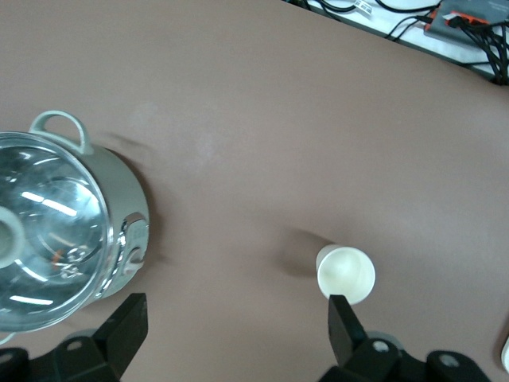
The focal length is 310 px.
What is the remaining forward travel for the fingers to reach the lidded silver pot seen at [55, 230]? 28.9 centimeters
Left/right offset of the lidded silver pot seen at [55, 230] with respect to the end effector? left 29.0 centimeters
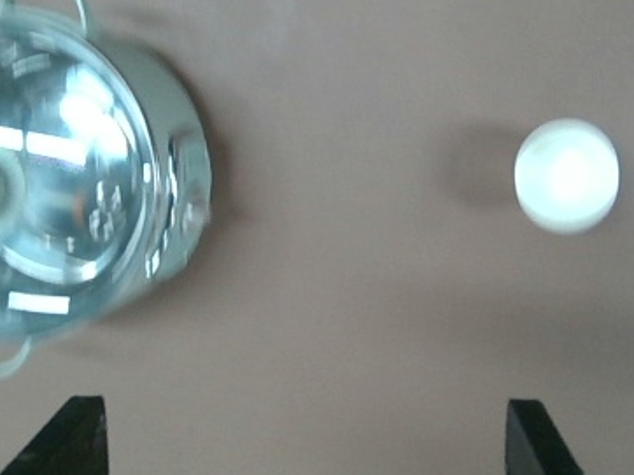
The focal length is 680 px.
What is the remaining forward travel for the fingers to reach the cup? 37.2 centimeters
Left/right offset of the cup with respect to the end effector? right 18.0 centimeters
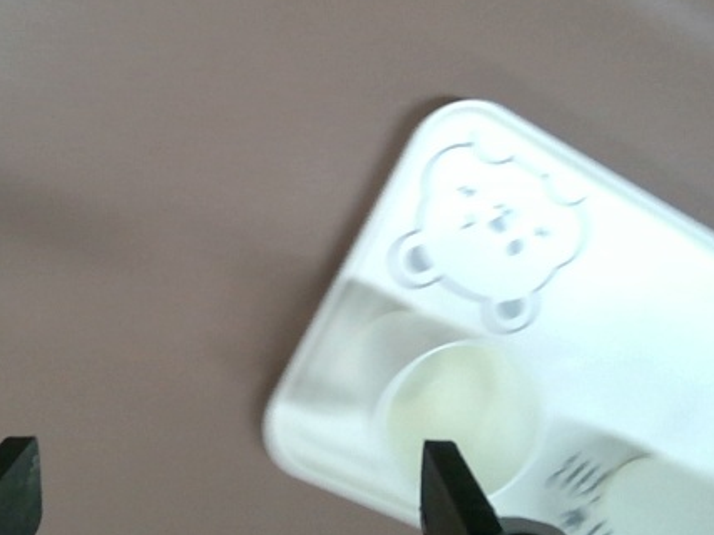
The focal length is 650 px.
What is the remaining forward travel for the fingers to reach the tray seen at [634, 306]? 20.8 centimeters
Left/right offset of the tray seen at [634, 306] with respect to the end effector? right 22.0 centimeters
